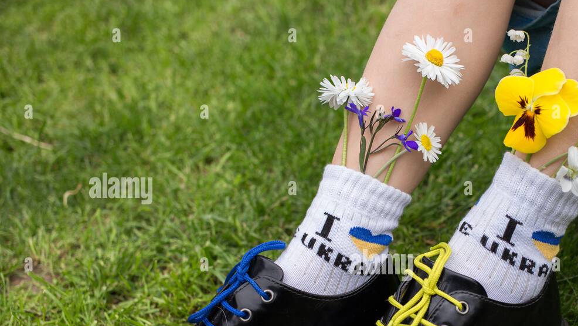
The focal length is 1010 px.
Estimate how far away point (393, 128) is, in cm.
64.4
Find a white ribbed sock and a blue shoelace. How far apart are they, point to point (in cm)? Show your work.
White ribbed sock: at (514, 231), depth ≈ 62.2 cm
Blue shoelace: at (234, 284), depth ≈ 64.3 cm
Difference across the image ≈ 18.0 cm
Depth difference = 64.3 - 62.2 = 2.1 cm
Total distance = √(difference across the image² + depth difference²) = √(18.0² + 2.1²) = 18.1 cm
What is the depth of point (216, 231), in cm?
84.3
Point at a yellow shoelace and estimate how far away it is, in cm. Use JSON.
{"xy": [420, 301], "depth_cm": 62.2}
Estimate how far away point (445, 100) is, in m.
0.648
